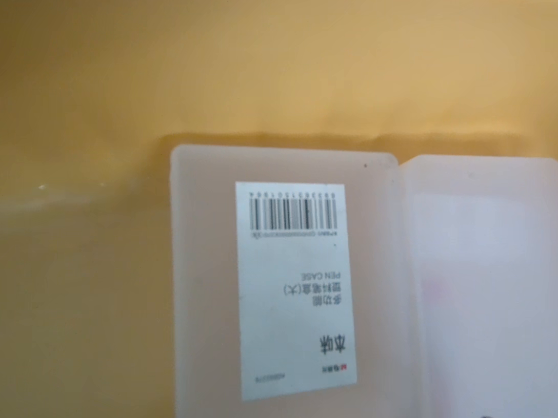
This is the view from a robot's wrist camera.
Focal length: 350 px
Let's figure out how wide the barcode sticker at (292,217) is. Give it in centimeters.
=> Around 3.2 cm.
